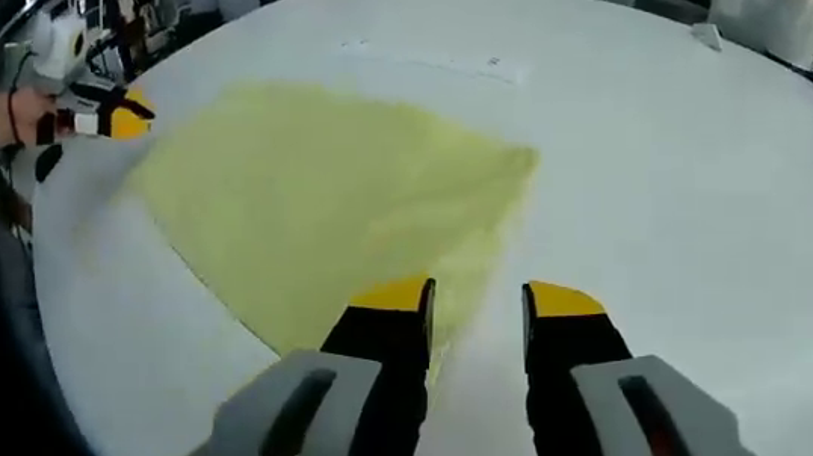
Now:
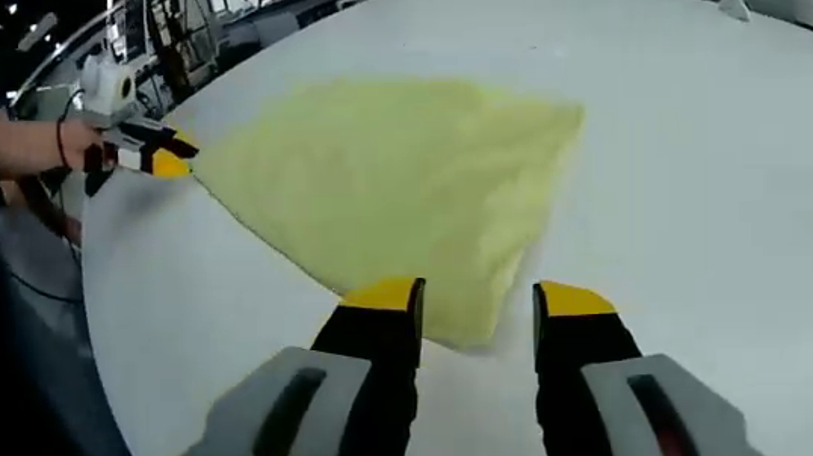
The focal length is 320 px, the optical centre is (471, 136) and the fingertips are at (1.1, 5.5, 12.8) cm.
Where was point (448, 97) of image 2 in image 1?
[393, 121]
